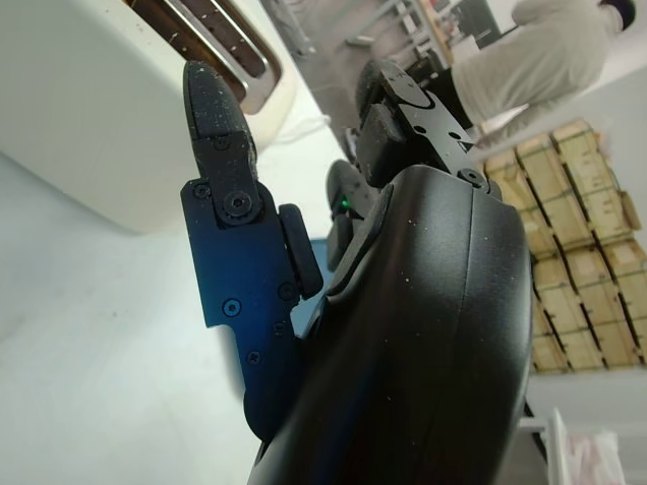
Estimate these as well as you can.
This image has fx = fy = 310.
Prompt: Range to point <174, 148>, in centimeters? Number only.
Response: 17.4

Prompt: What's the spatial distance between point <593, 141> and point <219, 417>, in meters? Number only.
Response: 3.469

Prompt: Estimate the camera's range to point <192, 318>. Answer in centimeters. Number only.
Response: 27.7

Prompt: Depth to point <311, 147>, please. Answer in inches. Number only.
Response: 21.7

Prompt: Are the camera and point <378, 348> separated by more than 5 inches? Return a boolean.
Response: False

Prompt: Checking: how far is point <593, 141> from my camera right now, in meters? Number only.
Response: 2.593

